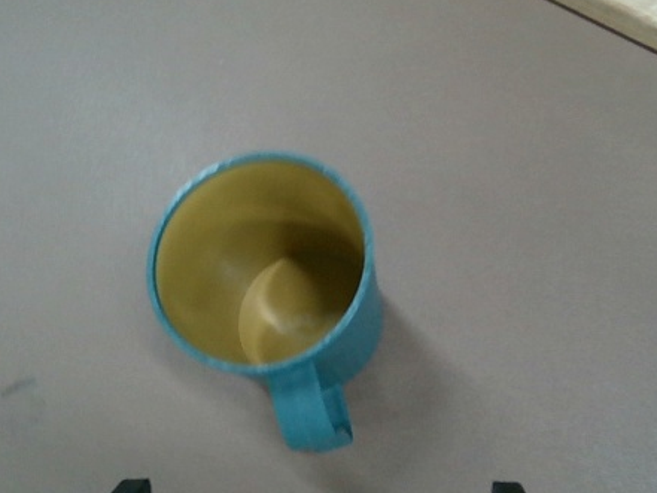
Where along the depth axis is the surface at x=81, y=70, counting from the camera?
38.2 centimetres
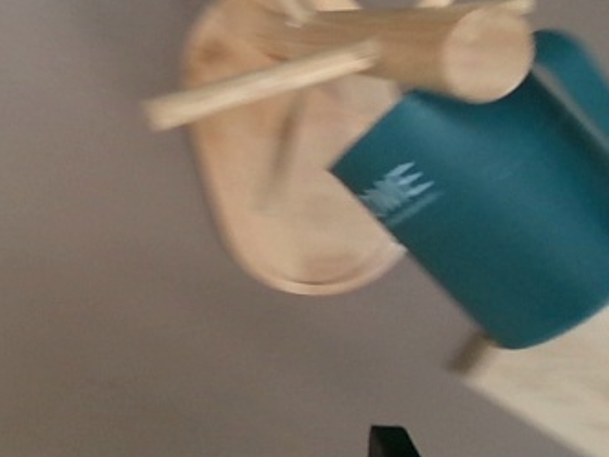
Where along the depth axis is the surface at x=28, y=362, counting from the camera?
47.9 centimetres
